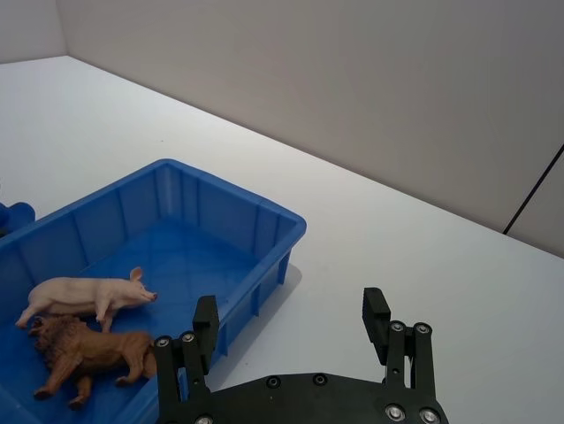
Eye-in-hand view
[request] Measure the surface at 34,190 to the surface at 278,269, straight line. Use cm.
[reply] 32.4 centimeters
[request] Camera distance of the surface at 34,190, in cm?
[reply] 42.3 centimeters
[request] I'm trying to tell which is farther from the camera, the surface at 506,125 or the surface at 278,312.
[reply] the surface at 506,125
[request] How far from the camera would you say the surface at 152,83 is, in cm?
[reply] 73.2 centimeters
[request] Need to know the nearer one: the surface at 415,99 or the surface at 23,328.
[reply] the surface at 23,328
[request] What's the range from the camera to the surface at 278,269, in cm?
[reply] 32.5 centimeters
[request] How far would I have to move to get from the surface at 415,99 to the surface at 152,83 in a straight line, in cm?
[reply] 53.6 centimeters
